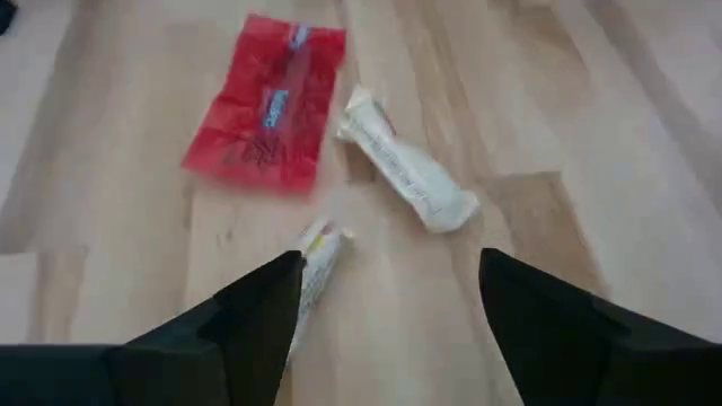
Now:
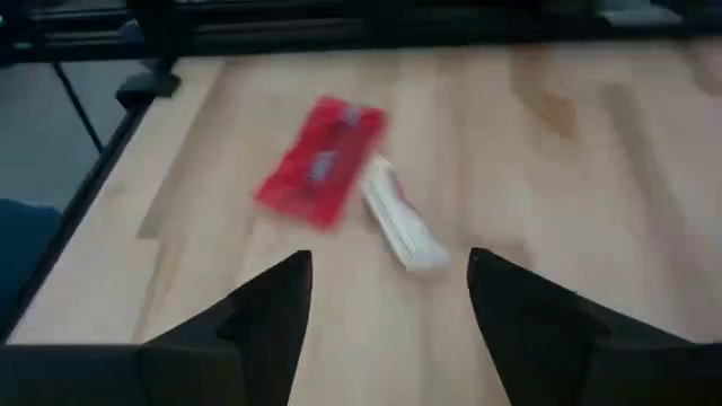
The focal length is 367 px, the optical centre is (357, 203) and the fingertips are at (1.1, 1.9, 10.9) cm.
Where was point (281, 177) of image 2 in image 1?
[220, 131]
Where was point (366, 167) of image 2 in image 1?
[336, 104]
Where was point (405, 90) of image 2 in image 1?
[357, 10]
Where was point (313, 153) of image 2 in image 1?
[257, 96]
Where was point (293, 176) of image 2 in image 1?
[236, 128]
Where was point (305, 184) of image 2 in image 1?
[255, 137]
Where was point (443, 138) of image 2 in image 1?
[425, 59]
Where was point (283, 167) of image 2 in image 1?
[220, 117]
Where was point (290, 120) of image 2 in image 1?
[211, 55]
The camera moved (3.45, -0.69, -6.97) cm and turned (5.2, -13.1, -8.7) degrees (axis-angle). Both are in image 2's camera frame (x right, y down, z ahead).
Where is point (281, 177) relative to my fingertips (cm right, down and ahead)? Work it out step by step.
In image 1: (220, 131)
Lens distortion: small
With the camera's turn undone = (220, 131) rotated by (-5.2, 13.1, 8.7) degrees = (320, 156)
Parallax in x = 320 - 281 = 39 px
Pixels from centre = 320 - 357 = -37 px
Depth = (focal length × move right - pixels from centre × move ahead) / parallax = (367 × 3.45 - (-37) × (-6.97)) / 39 = (1266.15 - 257.89) / 39 = 1008.26 / 39 = 25.9 cm
Right of the camera = (x - centre x) × depth / focal length = (281 - 357) × 25.9 / 367 = -5.4 cm
Down from the camera = (y - centre y) × depth / focal length = (177 - 203) × 25.9 / 367 = -1.8 cm
From the fingertips = (right, down, depth) - fingertips = (-5.4, -1.8, 25.9) - (1.1, 1.9, 10.9) = (-6.5, -3.7, 15.0) cm
Between the fingers? no
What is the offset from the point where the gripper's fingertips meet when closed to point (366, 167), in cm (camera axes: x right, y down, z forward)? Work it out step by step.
In image 1: (336, 104)
Lens distortion: small
With the camera's turn undone = (336, 104) rotated by (-5.2, 13.1, 8.7) degrees = (433, 142)
Parallax in x = 433 - 366 = 67 px
Pixels from centre = 433 - 357 = 76 px
Depth = (focal length × move right - pixels from centre × move ahead) / parallax = (367 × 3.45 - 76 × (-6.97)) / 67 = (1266.15 - (-529.72)) / 67 = 1795.87 / 67 = 26.8 cm
Right of the camera = (x - centre x) × depth / focal length = (366 - 357) × 26.8 / 367 = 0.7 cm
Down from the camera = (y - centre y) × depth / focal length = (167 - 203) × 26.8 / 367 = -2.6 cm
From the fingertips = (right, down, depth) - fingertips = (0.7, -2.6, 26.8) - (1.1, 1.9, 10.9) = (-0.4, -4.5, 15.9) cm
Between the fingers? no
